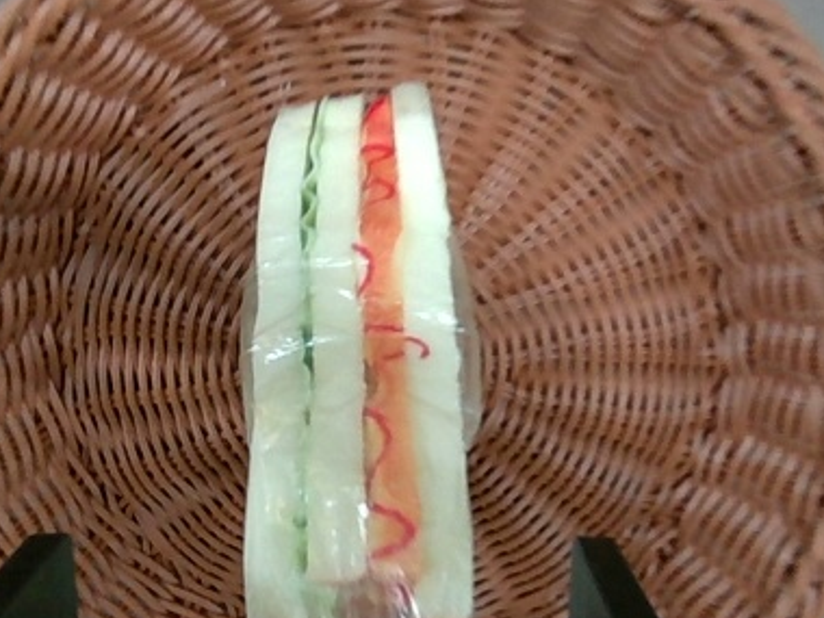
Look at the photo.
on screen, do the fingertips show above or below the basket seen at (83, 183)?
Below.
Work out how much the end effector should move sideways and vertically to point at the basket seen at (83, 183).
8.6 cm left; 6.5 cm up.
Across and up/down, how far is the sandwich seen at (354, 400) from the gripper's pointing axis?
0.4 cm right; 2.1 cm up.
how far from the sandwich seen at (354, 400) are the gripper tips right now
3.6 cm.
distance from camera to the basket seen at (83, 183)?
26.8 cm.
